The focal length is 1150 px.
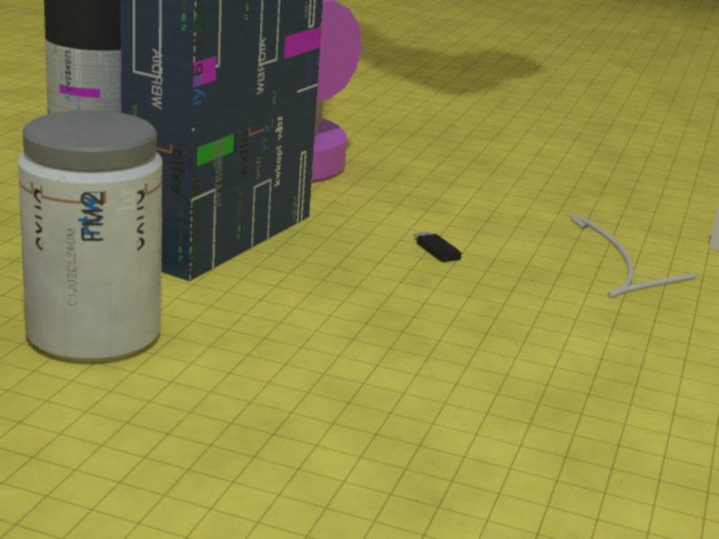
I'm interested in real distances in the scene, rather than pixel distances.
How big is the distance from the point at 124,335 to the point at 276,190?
9.34 inches

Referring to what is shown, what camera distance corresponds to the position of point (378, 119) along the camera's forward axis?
1.254 meters

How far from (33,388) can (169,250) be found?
7.19 inches

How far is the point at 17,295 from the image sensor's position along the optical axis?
793 mm

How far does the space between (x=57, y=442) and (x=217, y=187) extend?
0.859 feet

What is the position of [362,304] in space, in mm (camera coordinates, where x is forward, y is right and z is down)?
(820, 2, 25)

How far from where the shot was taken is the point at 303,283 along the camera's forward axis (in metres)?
0.846

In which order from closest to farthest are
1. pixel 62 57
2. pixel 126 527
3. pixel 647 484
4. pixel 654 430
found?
pixel 126 527 < pixel 647 484 < pixel 654 430 < pixel 62 57

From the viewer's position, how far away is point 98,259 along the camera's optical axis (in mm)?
682

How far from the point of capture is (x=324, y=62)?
40.03 inches

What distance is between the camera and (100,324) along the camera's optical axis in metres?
0.700

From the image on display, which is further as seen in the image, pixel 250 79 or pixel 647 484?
pixel 250 79

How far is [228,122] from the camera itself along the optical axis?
82.4 centimetres

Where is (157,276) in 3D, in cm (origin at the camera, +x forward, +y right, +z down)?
(72.3, -12.7, 0.4)

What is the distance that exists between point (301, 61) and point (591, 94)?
24.76 inches

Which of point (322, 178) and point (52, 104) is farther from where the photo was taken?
point (322, 178)

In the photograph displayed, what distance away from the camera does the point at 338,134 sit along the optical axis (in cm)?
107.3

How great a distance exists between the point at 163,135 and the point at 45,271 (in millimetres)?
156

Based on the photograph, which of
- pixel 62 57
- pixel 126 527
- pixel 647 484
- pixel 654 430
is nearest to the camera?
pixel 126 527

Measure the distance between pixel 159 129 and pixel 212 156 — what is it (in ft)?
0.138

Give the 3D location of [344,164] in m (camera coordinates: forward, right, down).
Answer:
(1.082, -0.014, -0.098)

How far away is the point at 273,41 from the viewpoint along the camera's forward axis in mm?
849
